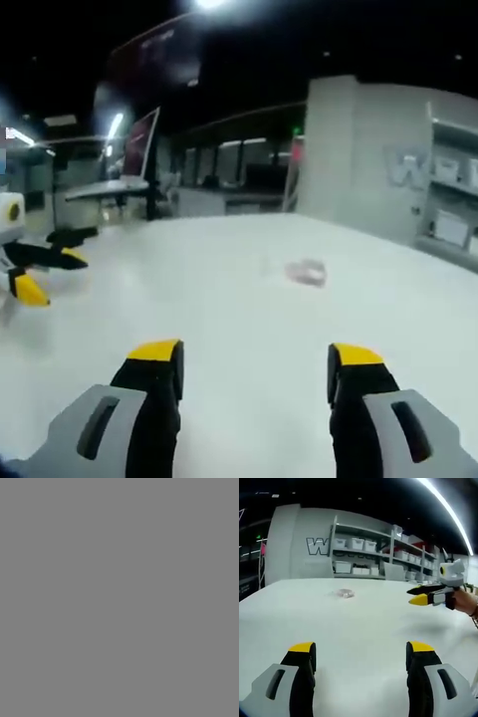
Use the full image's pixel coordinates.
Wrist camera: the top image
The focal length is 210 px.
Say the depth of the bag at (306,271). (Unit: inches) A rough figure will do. 16
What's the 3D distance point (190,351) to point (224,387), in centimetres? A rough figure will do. 6
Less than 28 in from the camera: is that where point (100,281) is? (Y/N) Y
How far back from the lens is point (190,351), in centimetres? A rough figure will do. 20
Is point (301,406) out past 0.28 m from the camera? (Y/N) N
